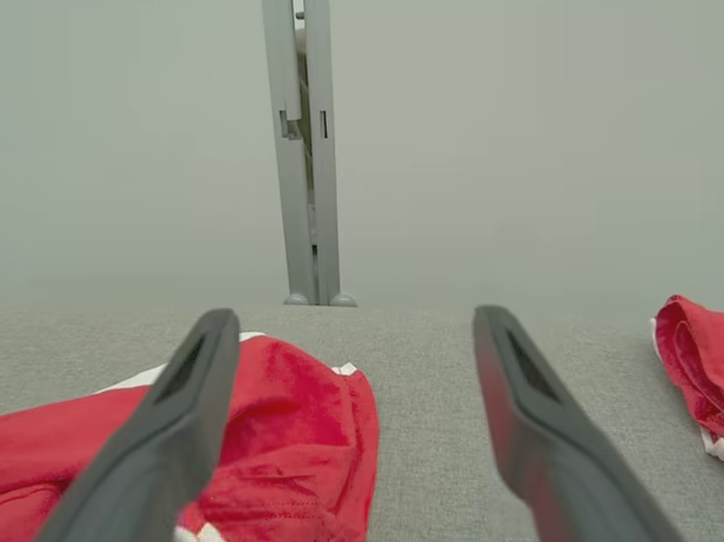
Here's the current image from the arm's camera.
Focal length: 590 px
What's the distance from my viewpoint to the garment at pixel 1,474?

Around 255 millimetres.

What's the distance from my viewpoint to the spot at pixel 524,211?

Around 791 millimetres.

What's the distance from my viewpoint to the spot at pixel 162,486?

Around 74 millimetres.

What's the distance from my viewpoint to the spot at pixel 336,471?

Around 290 millimetres.

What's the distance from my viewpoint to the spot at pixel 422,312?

Around 518 millimetres.

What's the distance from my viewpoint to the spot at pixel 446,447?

Around 339 millimetres.

